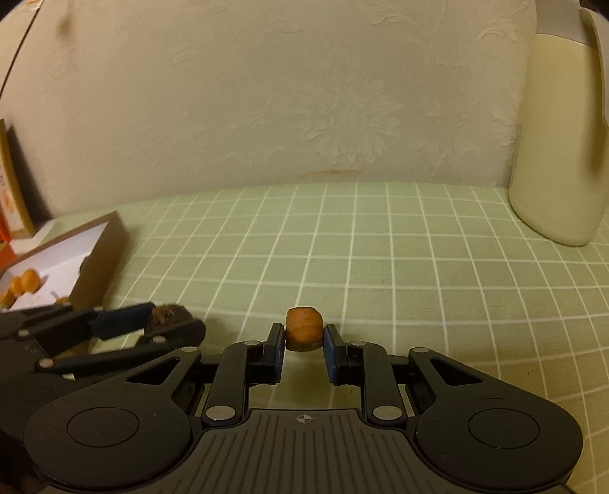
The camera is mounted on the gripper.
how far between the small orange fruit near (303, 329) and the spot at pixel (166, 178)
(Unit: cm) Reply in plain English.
The distance of the small orange fruit near (303, 329) from the spot at pixel (166, 178) is about 40.4 cm.

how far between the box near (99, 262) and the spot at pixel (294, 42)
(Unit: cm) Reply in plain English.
The distance of the box near (99, 262) from the spot at pixel (294, 42) is about 34.0 cm.

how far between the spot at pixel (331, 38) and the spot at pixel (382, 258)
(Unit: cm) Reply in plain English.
The distance of the spot at pixel (331, 38) from the spot at pixel (382, 258) is about 25.3 cm.

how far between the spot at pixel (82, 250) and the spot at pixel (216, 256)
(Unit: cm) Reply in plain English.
The distance of the spot at pixel (82, 250) from the spot at pixel (216, 256) is about 25.3 cm.

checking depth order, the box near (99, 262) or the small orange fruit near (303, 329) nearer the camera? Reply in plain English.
Between the box near (99, 262) and the small orange fruit near (303, 329), the one closer to the camera is the small orange fruit.

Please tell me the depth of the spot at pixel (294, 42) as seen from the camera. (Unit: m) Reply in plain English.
In this image, the depth of the spot at pixel (294, 42) is roughly 0.258 m.

